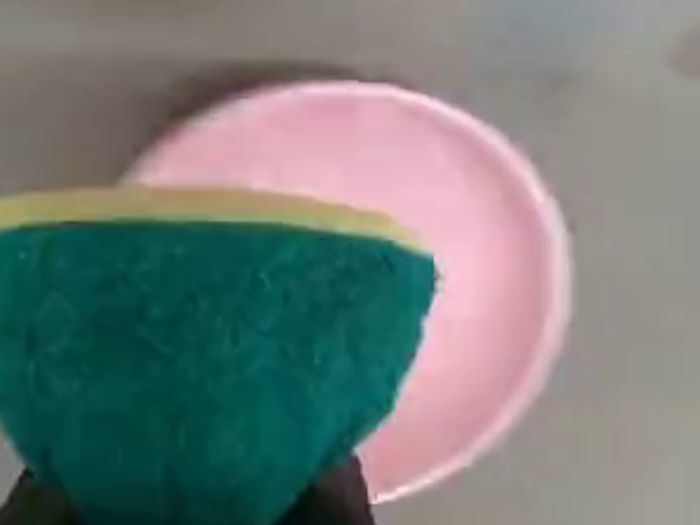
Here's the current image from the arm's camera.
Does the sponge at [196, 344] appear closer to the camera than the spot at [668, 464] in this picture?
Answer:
yes
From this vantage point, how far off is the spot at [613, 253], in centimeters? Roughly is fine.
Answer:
33 centimeters
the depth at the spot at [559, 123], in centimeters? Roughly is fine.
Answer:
30 centimeters
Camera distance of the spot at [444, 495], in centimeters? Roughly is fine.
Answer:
36 centimeters
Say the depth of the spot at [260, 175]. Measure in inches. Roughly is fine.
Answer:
10 inches
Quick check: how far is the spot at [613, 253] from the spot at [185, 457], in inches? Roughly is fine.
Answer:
9 inches
